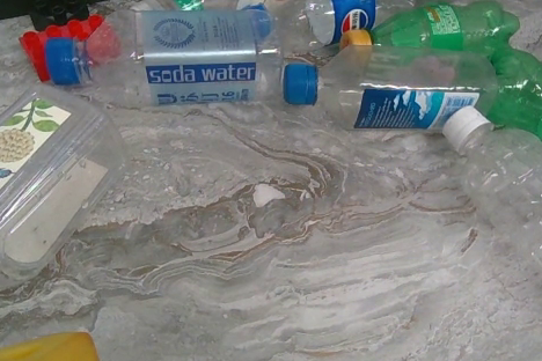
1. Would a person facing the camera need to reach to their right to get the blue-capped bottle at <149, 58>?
Yes.
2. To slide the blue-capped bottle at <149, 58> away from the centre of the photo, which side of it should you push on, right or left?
Right.
